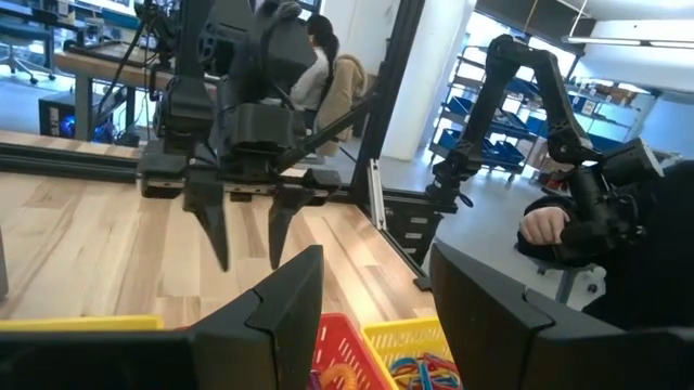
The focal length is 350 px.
Operator: Is point (402, 210) at a shallower depth than point (388, 276)?
Robot: nope
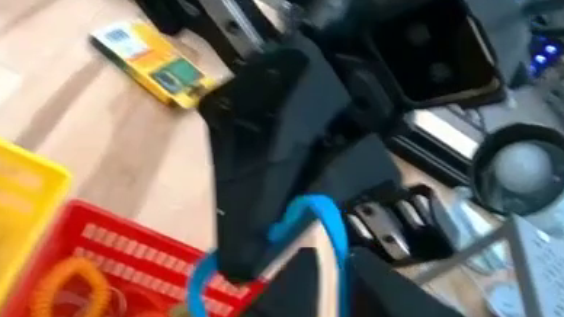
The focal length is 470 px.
Operator: Is point (13, 195) at a shallower depth than point (166, 163)?
Robot: yep
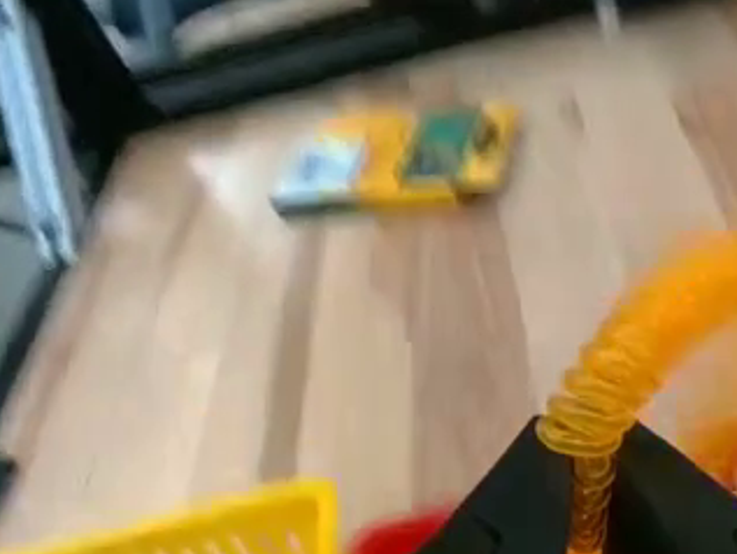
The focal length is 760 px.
Operator: Is point (545, 136) at a shallower depth than point (398, 324)?
Robot: nope
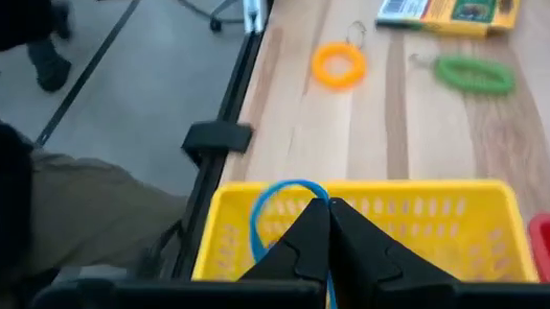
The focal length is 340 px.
Operator: Is point (532, 229) at a shallower depth than point (225, 156)?
Robot: yep
